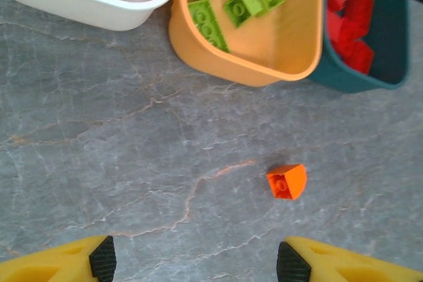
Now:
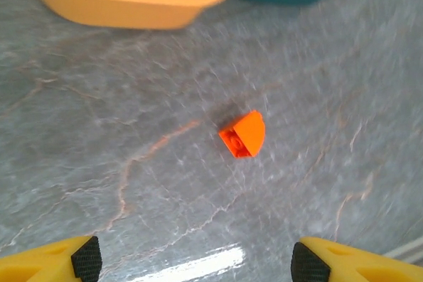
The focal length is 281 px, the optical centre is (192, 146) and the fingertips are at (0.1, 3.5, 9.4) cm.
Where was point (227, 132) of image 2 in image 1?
[274, 175]
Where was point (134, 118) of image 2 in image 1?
[210, 146]
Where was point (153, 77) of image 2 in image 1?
[230, 119]
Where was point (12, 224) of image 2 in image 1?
[107, 204]
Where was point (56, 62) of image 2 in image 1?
[167, 90]
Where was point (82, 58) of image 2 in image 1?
[185, 91]
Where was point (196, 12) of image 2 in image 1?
[274, 81]
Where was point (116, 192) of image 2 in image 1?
[184, 201]
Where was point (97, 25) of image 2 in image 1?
[201, 70]
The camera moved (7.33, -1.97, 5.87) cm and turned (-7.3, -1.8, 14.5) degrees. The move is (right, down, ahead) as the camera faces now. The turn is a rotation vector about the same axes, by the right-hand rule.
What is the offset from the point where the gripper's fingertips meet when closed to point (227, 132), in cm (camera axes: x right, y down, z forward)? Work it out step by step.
Match in image 1: (274, 175)
Lens distortion: small
Corrected for the turn = (274, 175) rotated by (7.3, 1.8, -14.5) degrees = (284, 117)
Parallax in x = 284 - 227 = 57 px
Pixels from centre = 284 - 192 = 92 px
Depth = (focal length * move right - pixels from centre * move ahead) / parallax = (281 * 7.33 - 92 * 5.87) / 57 = (2059.73 - 540.04) / 57 = 1519.69 / 57 = 26.7 cm
Right of the camera = (x - centre x) * depth / focal length = (227 - 192) * 26.7 / 281 = 3.3 cm
Down from the camera = (y - centre y) * depth / focal length = (132 - 146) * 26.7 / 281 = -1.3 cm
Offset = (right, down, depth) - fingertips = (3.3, -1.3, 26.7) - (0.1, 3.5, 9.4) = (3.2, -4.8, 17.3) cm
Is that point where the fingertips would close? no
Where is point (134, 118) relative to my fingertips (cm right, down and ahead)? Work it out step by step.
Match in image 1: (210, 146)
Lens distortion: small
Corrected for the turn = (210, 146) rotated by (7.3, 1.8, -14.5) degrees = (214, 105)
Parallax in x = 214 - 134 = 80 px
Pixels from centre = 214 - 192 = 22 px
Depth = (focal length * move right - pixels from centre * move ahead) / parallax = (281 * 7.33 - 22 * 5.87) / 80 = (2059.73 - 129.14) / 80 = 1930.59 / 80 = 24.1 cm
Right of the camera = (x - centre x) * depth / focal length = (134 - 192) * 24.1 / 281 = -5.0 cm
Down from the camera = (y - centre y) * depth / focal length = (118 - 146) * 24.1 / 281 = -2.4 cm
Offset = (right, down, depth) - fingertips = (-5.0, -2.4, 24.1) - (0.1, 3.5, 9.4) = (-5.1, -5.9, 14.7) cm
Is that point where the fingertips would close? no
